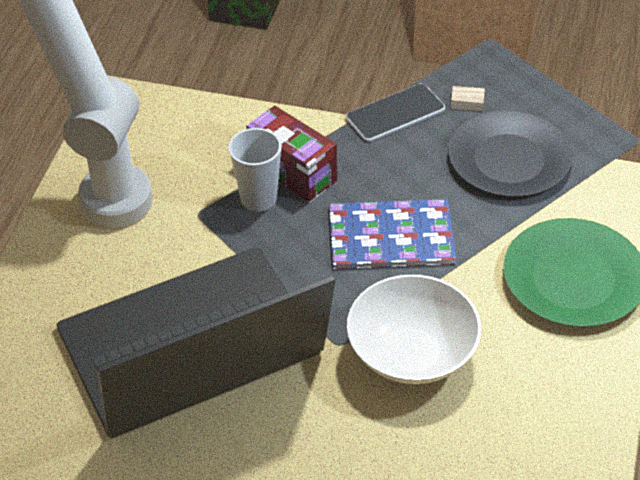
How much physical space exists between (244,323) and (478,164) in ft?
1.918

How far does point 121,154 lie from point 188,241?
163mm

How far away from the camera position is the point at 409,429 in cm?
180.0

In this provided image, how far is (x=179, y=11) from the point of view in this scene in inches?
147.34

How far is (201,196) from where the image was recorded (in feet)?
6.860

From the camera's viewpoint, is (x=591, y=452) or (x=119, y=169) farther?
(x=119, y=169)

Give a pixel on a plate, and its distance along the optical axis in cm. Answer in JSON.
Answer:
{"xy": [574, 271], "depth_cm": 197.3}

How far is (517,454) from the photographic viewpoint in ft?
5.813

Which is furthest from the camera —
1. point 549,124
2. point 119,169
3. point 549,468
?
point 549,124

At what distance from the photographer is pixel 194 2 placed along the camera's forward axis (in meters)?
3.768

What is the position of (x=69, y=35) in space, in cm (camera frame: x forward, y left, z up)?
(182.4, 33.3, 27.1)

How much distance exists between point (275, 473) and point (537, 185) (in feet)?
2.057

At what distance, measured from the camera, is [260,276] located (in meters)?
1.964

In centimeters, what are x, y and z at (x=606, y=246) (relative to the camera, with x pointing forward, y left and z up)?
(199.5, -41.6, -0.9)

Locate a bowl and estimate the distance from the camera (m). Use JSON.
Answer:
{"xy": [413, 328], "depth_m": 1.908}

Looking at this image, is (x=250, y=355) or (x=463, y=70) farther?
(x=463, y=70)

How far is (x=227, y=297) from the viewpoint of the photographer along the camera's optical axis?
1938mm

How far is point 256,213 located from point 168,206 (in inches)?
5.32

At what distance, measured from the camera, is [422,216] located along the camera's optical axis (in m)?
2.039
